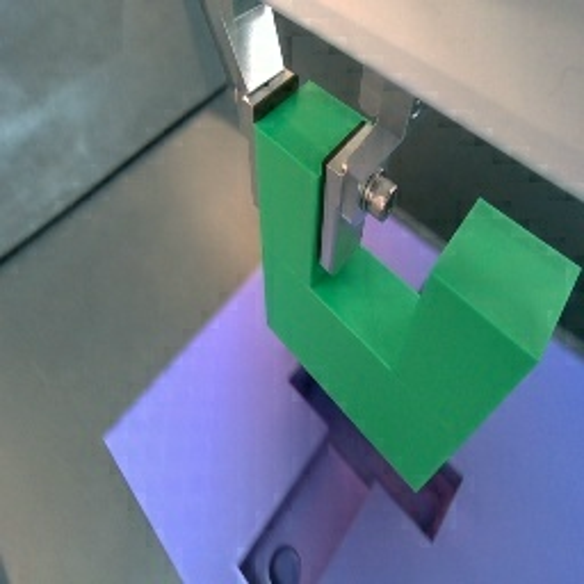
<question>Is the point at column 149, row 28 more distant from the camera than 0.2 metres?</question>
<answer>yes</answer>
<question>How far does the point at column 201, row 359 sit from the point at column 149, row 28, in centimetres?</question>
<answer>34.2 centimetres</answer>
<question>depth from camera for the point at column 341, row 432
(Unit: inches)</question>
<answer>9.4 inches</answer>
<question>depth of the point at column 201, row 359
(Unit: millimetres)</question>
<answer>237 millimetres</answer>
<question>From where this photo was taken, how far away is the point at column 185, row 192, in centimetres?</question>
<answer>38.6 centimetres</answer>
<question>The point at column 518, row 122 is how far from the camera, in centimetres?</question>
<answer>6.1 centimetres</answer>
